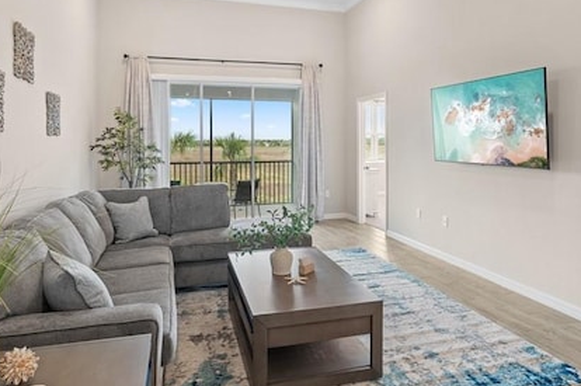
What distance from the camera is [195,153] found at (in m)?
6.39

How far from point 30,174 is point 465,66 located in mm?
4001

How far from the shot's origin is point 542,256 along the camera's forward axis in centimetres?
341

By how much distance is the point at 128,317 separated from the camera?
5.95ft

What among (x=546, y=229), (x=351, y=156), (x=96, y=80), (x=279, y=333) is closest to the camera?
(x=279, y=333)

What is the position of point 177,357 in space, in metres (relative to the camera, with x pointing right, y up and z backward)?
(-0.69, -1.00, -2.64)

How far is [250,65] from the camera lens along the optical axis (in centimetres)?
642

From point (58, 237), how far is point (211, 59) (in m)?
4.36

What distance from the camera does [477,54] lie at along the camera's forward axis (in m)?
3.89

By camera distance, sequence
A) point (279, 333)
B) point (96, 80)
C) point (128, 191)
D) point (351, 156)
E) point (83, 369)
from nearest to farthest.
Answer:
point (83, 369)
point (279, 333)
point (128, 191)
point (96, 80)
point (351, 156)

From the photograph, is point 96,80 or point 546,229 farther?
point 96,80

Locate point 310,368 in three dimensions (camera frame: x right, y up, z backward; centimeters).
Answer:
(11, -96, -237)

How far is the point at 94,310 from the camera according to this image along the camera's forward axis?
1.86 m

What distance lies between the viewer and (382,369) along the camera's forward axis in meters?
2.39

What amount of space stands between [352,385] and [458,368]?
2.13 ft

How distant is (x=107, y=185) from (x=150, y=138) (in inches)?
36.0

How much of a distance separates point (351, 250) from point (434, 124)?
5.73 ft

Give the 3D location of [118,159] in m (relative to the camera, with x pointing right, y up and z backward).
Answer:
(-2.34, 0.48, -5.64)

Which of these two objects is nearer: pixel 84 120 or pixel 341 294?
pixel 341 294

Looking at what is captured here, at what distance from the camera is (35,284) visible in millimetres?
1904

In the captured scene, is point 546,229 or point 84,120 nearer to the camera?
point 546,229

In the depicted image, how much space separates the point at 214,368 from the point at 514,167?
288 centimetres

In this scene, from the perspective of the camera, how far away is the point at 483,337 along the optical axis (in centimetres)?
282
